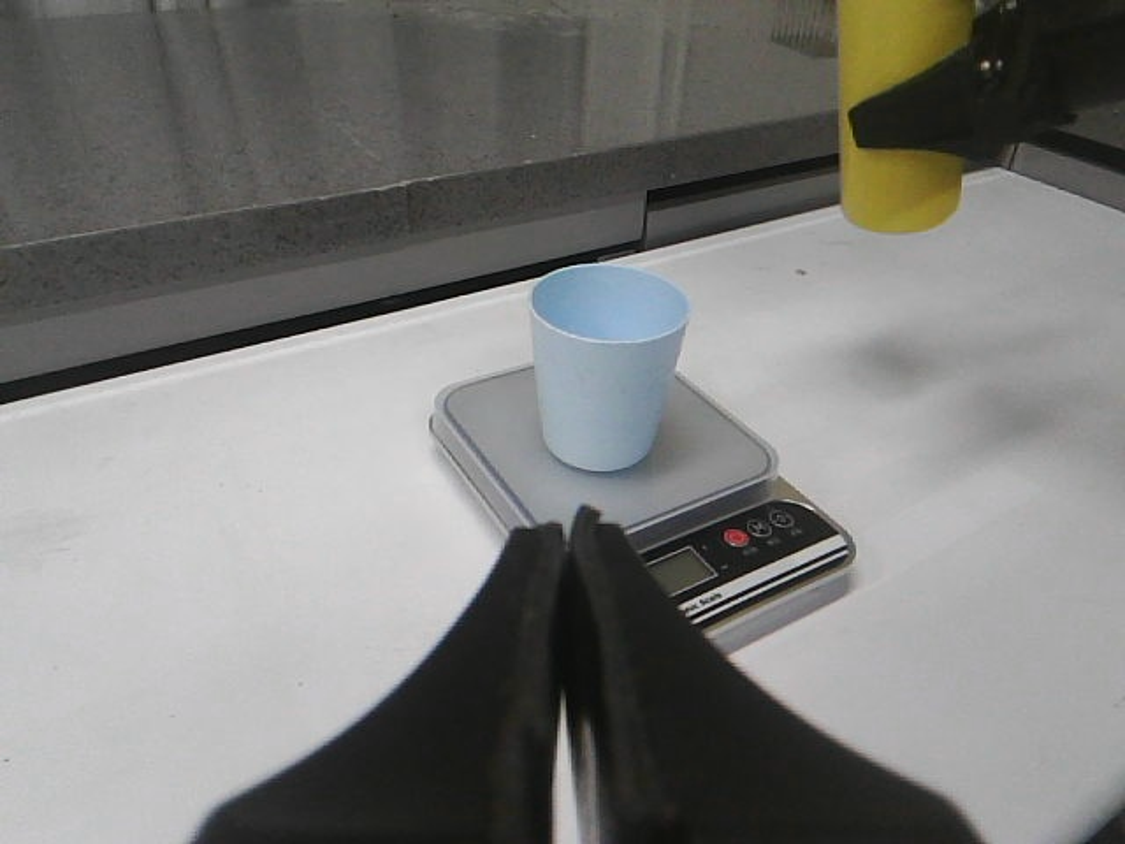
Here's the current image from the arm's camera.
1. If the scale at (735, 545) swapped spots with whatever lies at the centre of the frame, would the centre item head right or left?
Right.
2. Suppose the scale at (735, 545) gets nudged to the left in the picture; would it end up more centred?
Yes.
